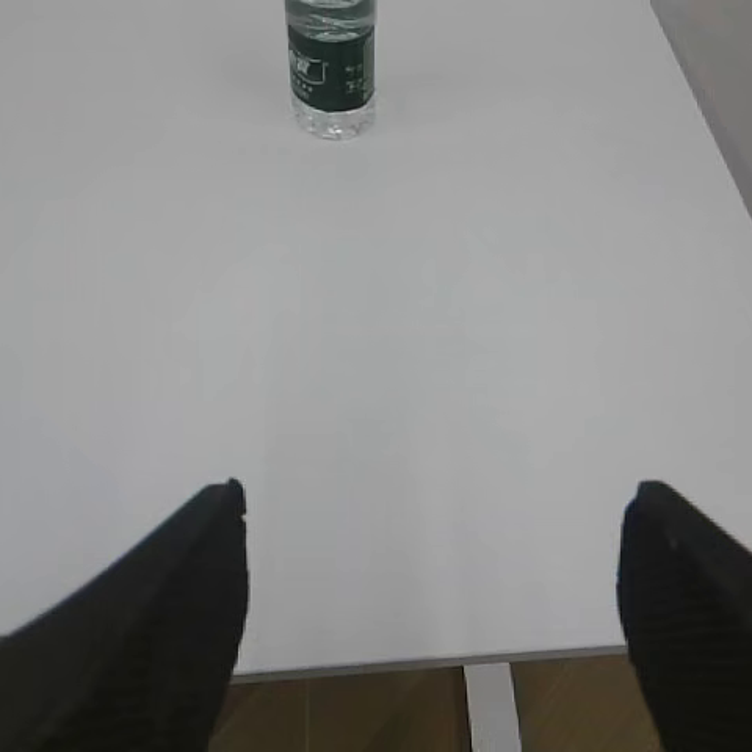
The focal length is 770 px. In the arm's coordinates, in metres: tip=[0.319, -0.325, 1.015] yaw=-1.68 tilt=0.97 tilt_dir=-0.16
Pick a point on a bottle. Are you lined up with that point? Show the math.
Bottle: at (331, 32)
Going straight down, the gripper lands at: (372, 707)
Gap right in the image ≈ -0.039 m
Gap up in the image ≈ 0.387 m
Image right, in the arm's axes = (cos(yaw), sin(yaw)) = (cos(-1.68), sin(-1.68)) = (-0.109, -0.994)
Image up, in the arm's axes = (-sin(yaw), cos(yaw)) = (0.994, -0.109)
Move = gap right × image right + gap up × image up = -0.039 × (-0.109, -0.994) + 0.387 × (0.994, -0.109) = (0.389, -0.003) m
Target = tip + move = (0.319, -0.325) + (0.389, -0.003) = (0.708, -0.328) m
Length of the move = √(0.389² + (-0.003)²) = 0.389 m
Lined up (within 0.02 m)? 0.389 ≥ 0.02, so no
